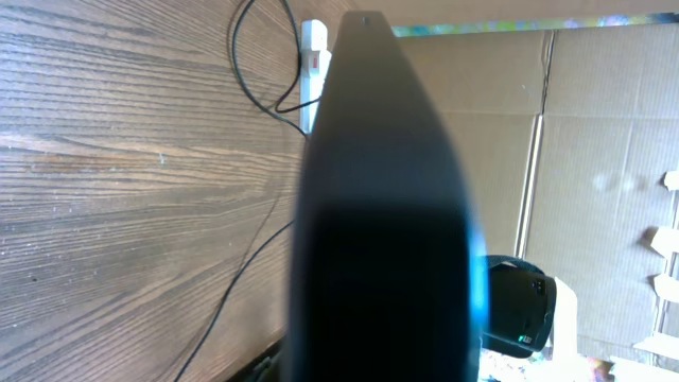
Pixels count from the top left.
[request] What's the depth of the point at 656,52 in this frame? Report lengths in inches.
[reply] I'd say 30.8 inches.
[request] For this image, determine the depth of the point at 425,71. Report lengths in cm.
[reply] It's roughly 99.7 centimeters from the lens.
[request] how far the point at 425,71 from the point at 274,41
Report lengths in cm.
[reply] The distance is about 57.2 centimeters.
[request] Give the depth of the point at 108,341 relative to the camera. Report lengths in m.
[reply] 0.363 meters, roughly.
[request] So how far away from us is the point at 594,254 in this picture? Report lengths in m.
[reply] The depth is 0.851 meters.
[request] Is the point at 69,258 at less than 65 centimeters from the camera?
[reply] yep
